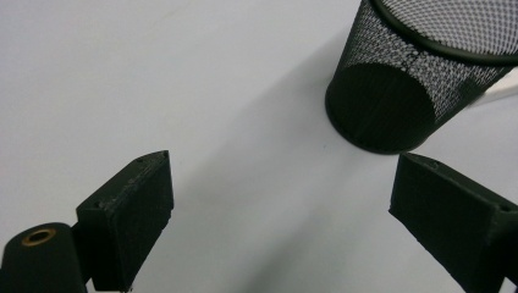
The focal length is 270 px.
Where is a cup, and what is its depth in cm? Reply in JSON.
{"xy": [415, 78], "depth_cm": 12.6}
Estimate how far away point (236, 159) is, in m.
0.194
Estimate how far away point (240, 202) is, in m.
0.181
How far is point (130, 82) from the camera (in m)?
0.226
